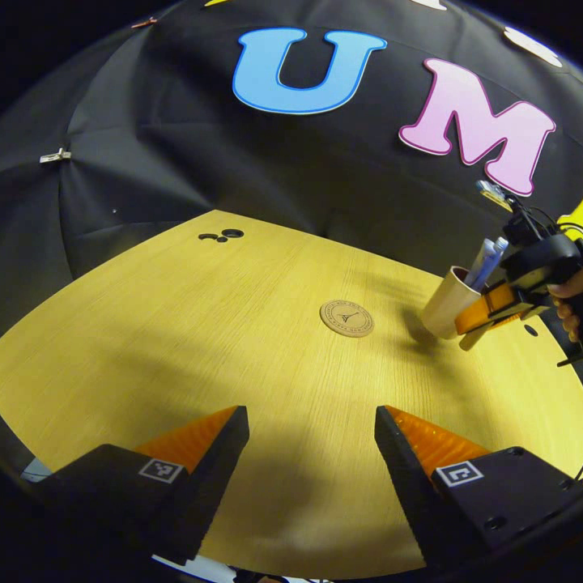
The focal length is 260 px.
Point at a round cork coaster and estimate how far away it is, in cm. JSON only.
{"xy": [346, 318], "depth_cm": 41.7}
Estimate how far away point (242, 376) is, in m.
0.277
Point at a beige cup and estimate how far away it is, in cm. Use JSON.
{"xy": [455, 296], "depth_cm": 32.7}
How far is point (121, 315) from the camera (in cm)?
28.5
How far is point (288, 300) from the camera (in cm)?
42.1
